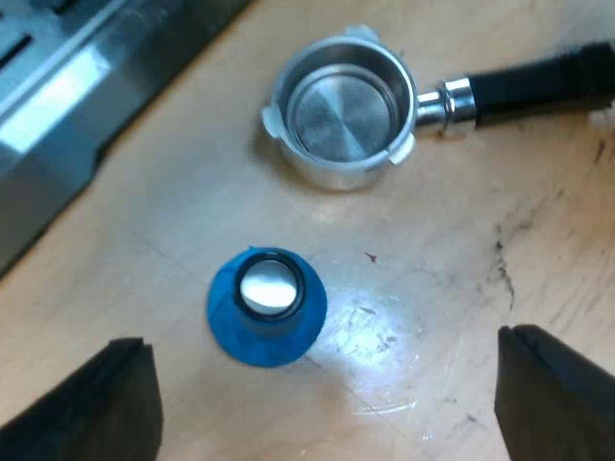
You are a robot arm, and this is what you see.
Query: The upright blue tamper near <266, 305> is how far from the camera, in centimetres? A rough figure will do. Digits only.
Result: 18
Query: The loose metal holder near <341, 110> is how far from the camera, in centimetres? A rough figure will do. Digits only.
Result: 26
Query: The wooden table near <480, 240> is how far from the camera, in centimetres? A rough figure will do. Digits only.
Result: 27
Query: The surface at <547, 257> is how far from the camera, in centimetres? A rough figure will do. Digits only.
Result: 27
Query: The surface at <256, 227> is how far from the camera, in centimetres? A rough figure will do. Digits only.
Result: 26
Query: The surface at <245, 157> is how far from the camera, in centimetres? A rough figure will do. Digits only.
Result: 27
